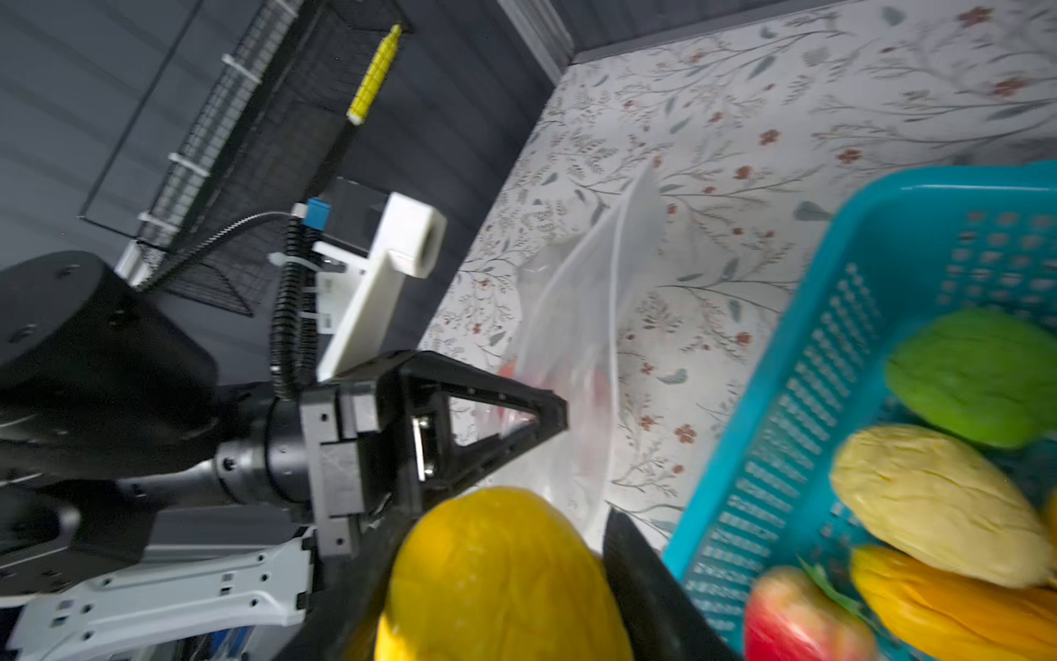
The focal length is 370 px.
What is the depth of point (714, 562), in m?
0.226
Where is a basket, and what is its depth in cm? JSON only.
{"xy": [941, 239], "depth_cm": 21.2}
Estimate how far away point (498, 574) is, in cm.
6.7
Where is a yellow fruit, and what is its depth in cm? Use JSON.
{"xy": [497, 586], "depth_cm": 6.6}
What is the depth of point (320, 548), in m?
0.140
